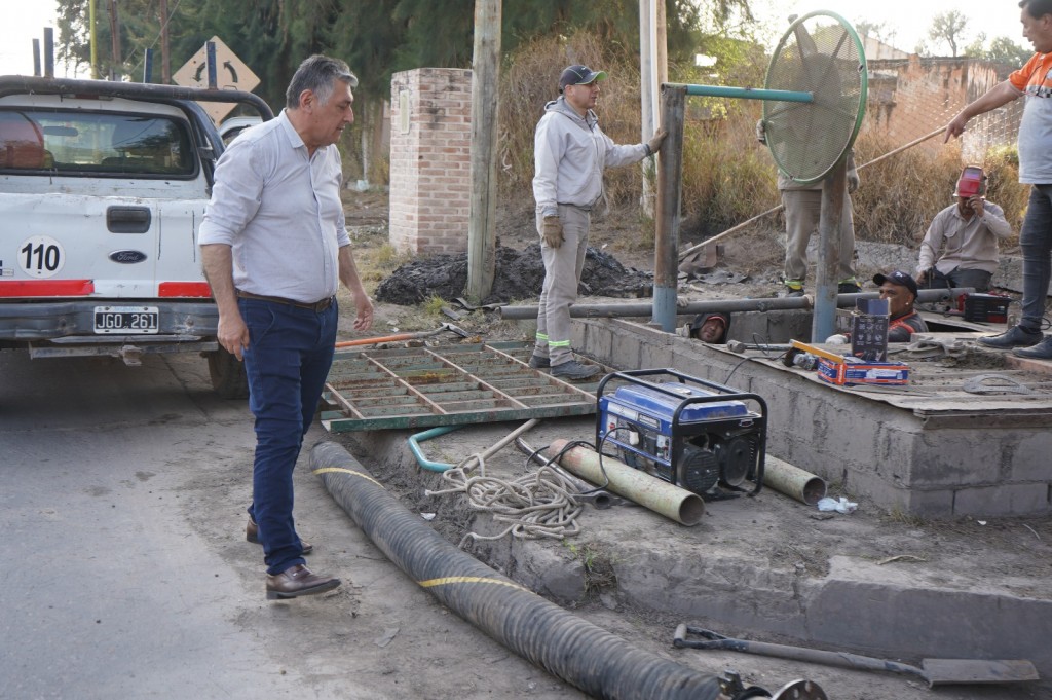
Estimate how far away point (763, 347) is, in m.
6.570
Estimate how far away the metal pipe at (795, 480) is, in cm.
519.9
